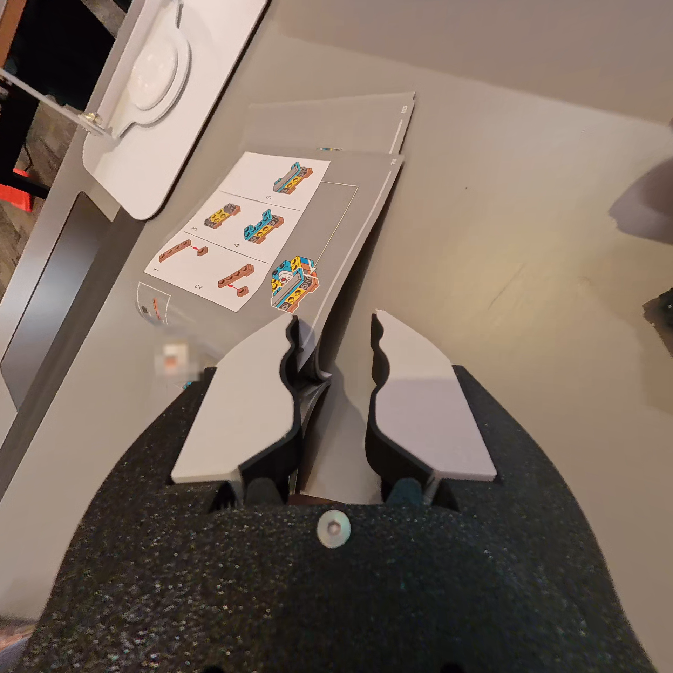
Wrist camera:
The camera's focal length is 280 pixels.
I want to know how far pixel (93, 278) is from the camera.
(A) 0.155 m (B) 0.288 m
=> (B) 0.288 m
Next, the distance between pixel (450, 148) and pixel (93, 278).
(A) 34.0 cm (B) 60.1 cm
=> (A) 34.0 cm
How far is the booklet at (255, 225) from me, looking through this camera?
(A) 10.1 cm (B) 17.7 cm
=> (B) 17.7 cm
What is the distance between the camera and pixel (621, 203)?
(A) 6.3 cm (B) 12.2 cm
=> (B) 12.2 cm
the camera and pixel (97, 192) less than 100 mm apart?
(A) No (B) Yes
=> (A) No
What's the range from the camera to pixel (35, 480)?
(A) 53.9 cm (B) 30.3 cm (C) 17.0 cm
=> (B) 30.3 cm
